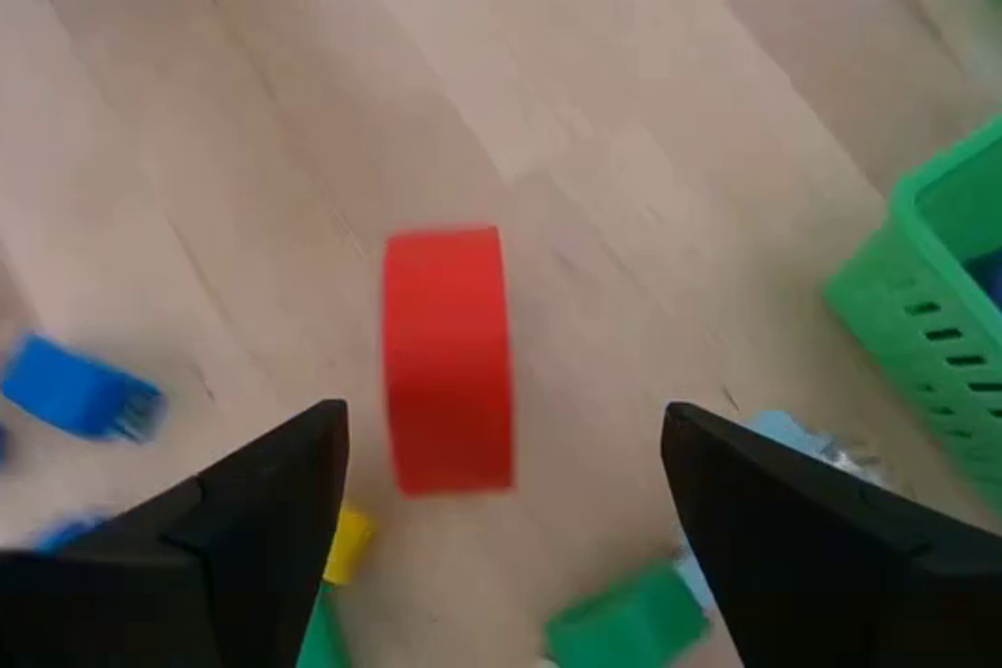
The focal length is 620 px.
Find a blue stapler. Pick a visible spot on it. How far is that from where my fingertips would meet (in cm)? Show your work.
Where the fingertips would meet: at (514, 432), depth ≈ 10.9 cm
Blue stapler: at (76, 388), depth ≈ 15.4 cm
Ahead = object depth - fingertip depth = 15.4 - 10.9 = 4.5 cm
Right of the fingertips ≈ -10.6 cm
Down from the fingertips ≈ -0.3 cm
Total distance = sqrt(ahead^2 + right^2 + down^2) = sqrt(4.5^2 + (-10.6)^2 + (-0.3)^2) = 11.5 cm
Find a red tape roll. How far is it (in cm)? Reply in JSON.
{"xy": [449, 358], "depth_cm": 11.7}
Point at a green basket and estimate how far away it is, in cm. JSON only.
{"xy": [968, 309], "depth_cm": 11.8}
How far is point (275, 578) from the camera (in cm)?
7.5
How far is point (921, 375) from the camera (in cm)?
15.1
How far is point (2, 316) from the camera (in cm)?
18.1
